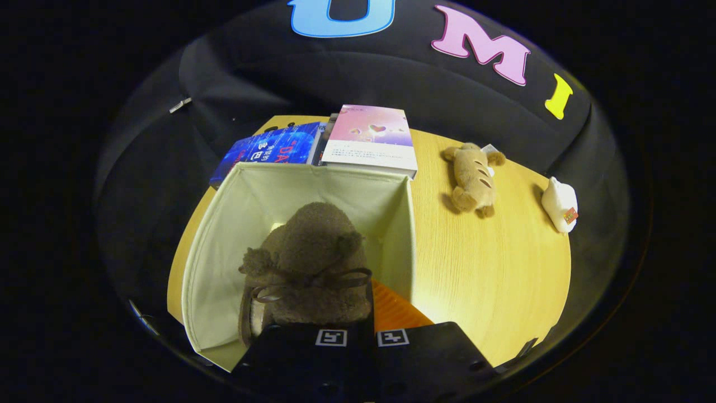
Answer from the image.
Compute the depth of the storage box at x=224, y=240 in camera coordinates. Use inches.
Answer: 6.4
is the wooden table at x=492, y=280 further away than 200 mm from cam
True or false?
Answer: true
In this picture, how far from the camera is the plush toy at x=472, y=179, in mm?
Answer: 329
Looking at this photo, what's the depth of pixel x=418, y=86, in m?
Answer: 0.410
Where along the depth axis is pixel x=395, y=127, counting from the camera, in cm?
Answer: 33.6
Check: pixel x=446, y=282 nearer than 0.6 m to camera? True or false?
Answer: true
